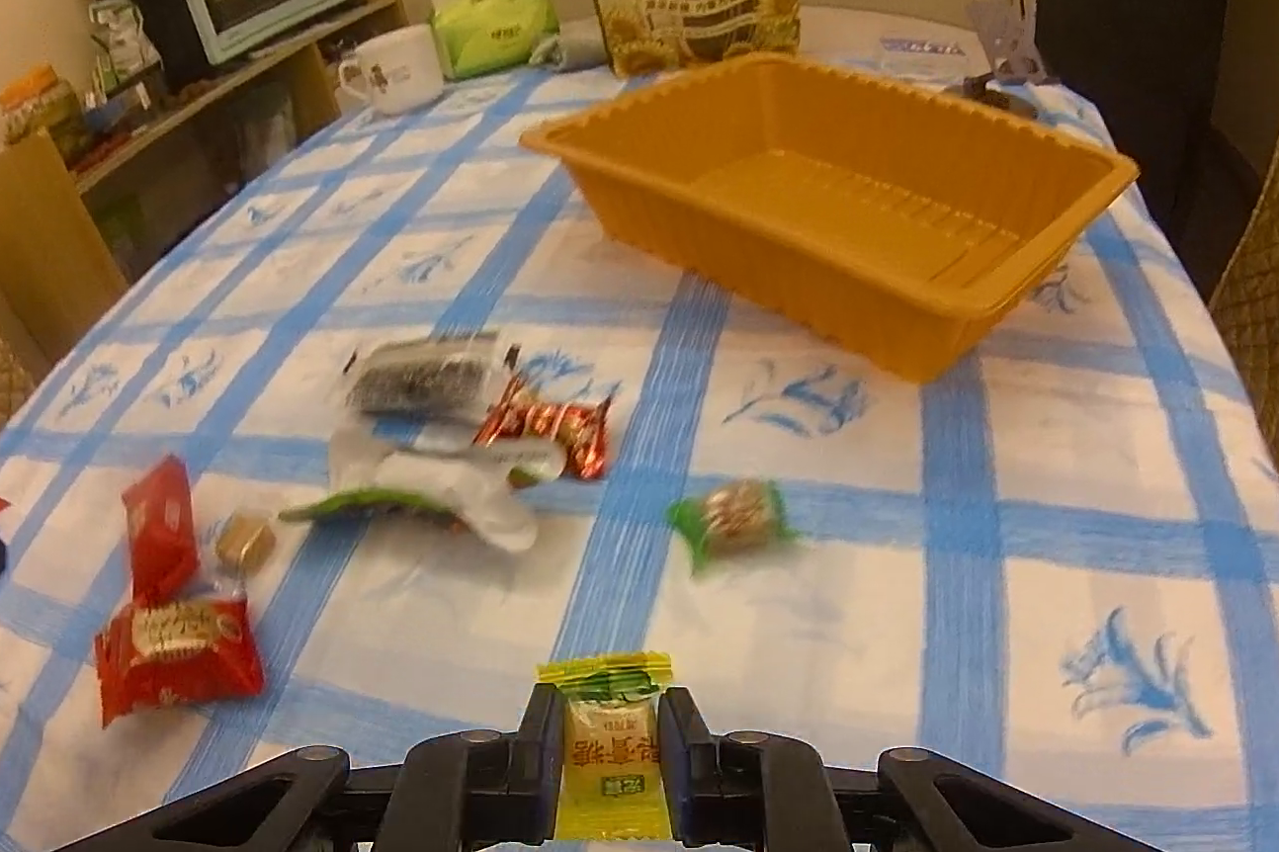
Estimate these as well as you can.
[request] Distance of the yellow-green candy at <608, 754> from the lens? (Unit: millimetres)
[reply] 126 millimetres
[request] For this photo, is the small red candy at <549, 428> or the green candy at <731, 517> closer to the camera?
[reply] the green candy
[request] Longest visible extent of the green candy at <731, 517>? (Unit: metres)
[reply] 0.038 metres
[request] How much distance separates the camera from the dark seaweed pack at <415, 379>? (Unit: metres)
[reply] 0.312 metres
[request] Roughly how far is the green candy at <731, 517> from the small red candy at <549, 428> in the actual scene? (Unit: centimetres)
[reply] 8.4 centimetres
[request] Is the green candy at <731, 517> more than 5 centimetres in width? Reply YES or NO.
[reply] NO
